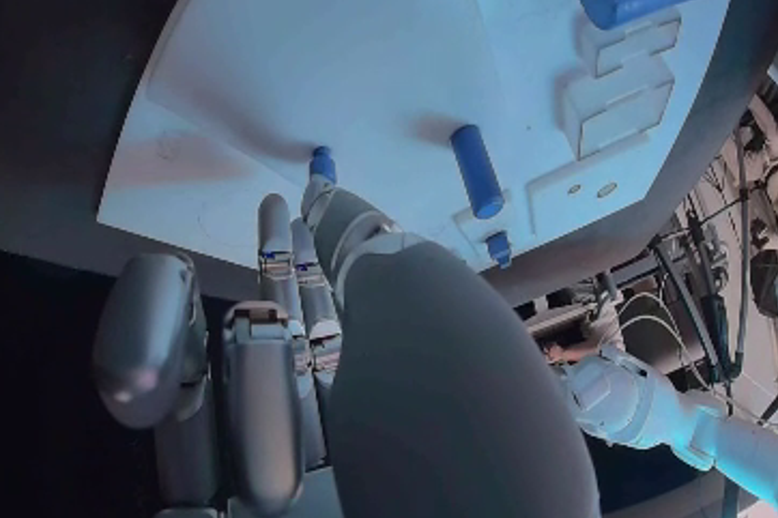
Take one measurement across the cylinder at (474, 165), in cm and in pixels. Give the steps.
Real span ≈ 4.0 cm
Edge pixels: (462, 127), (491, 215)
Span in the image = √((491 - 462)² + (215 - 127)²) = 93 px
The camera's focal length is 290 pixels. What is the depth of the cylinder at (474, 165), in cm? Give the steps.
Depth = focal length × real span / span in the image = 290 × 4.0 / 93 = 12.5 cm
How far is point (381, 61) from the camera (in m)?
0.11
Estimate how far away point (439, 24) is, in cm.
9.6
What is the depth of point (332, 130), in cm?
13.3
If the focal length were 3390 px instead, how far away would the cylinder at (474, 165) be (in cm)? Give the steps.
Depth = focal length × real span / span in the image = 3390 × 4.0 / 93 = 145.8 cm
